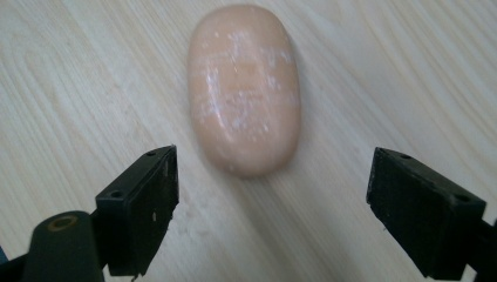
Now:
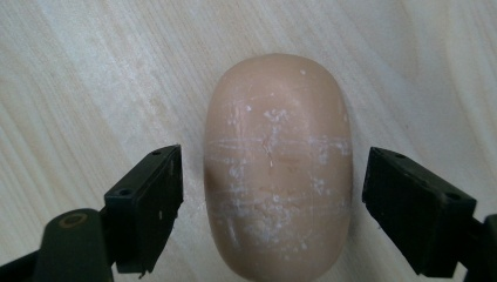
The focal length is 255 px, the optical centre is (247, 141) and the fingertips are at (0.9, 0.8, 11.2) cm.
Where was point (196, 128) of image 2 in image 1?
[181, 71]
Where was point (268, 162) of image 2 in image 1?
[233, 68]
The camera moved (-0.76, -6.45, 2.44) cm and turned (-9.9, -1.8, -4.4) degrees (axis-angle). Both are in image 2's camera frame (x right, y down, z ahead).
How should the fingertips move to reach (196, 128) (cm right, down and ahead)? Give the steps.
Match in image 1: (181, 71)
Lens distortion: small
Without the rotation = (181, 71) rotated by (9.9, 1.8, 4.4) degrees = (193, 17)
Shift in y = 17 − 128 = -111 px
Pixels from centre = 17 − 141 = -124 px
Depth = (focal length × move down − pixels from centre × move ahead) / shift = (255 × (-6.45) − (-124) × 2.44) / (-111) = (-1644.75 − (-302.56)) / (-111) = -1342.19 / (-111) = 12.1 cm
Right of the camera = (x − centre x) × depth / focal length = (196 − 247) × 12.1 / 255 = -2.4 cm
Down from the camera = (y − centre y) × depth / focal length = (128 − 141) × 12.1 / 255 = -0.6 cm
Offset = (right, down, depth) − fingertips = (-2.4, -0.6, 12.1) − (0.9, 0.8, 11.2) = (-3.3, -1.4, 0.9) cm
Between the fingers? maybe
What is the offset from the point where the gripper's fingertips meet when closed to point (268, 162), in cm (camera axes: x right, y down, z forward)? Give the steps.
Match in image 1: (233, 68)
Lens distortion: small
Without the rotation = (233, 68) rotated by (9.9, 1.8, 4.4) degrees = (248, 17)
Shift in y = 17 − 162 = -145 px
Pixels from centre = 17 − 141 = -124 px
Depth = (focal length × move down − pixels from centre × move ahead) / shift = (255 × (-6.45) − (-124) × 2.44) / (-145) = (-1644.75 − (-302.56)) / (-145) = -1342.19 / (-145) = 9.3 cm
Right of the camera = (x − centre x) × depth / focal length = (268 − 247) × 9.3 / 255 = 0.8 cm
Down from the camera = (y − centre y) × depth / focal length = (162 − 141) × 9.3 / 255 = 0.8 cm
Offset = (right, down, depth) − fingertips = (0.8, 0.8, 9.3) − (0.9, 0.8, 11.2) = (-0.1, 0.0, -1.9) cm
Between the fingers? yes
